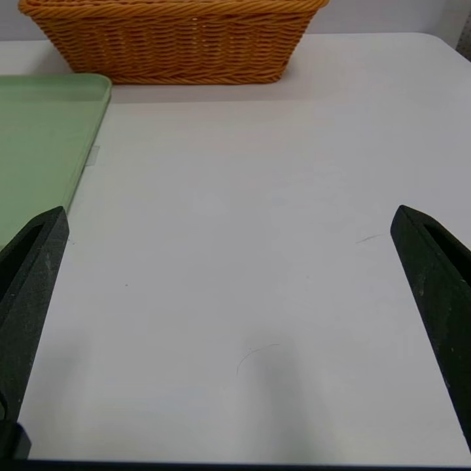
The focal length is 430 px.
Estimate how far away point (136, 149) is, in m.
0.356
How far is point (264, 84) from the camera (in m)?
0.450
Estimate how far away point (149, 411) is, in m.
0.188
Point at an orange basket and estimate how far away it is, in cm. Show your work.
Position in the image: (175, 45)
Edges: (51, 42), (299, 42)
Size in the image = 299 - 51 = 248 px
True size: about 24.4 cm
Distance = focal length * true size / size in the image = 430 * 24.4 / 248 = 42.3 cm
